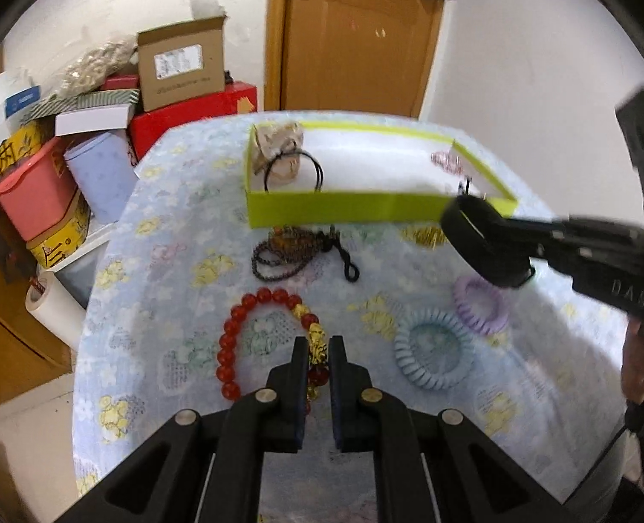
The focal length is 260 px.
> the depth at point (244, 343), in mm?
135
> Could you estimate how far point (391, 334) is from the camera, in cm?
14.8
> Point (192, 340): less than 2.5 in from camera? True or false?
false
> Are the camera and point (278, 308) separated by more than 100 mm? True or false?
true
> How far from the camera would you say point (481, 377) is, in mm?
130
